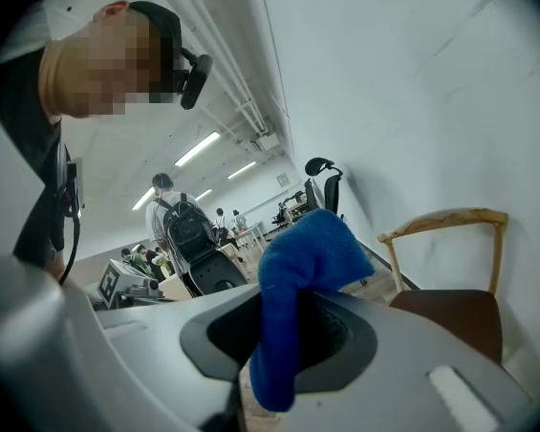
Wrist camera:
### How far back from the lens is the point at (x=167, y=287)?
Roughly 63.8 inches from the viewpoint.

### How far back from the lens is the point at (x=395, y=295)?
Roughly 28.9 inches from the viewpoint.

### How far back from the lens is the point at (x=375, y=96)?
Roughly 14.8 inches from the viewpoint.

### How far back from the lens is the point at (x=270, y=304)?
Roughly 3.3 inches from the viewpoint.

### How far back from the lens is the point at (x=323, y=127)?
Roughly 42.4 inches from the viewpoint.

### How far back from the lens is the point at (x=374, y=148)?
Roughly 22.9 inches from the viewpoint.

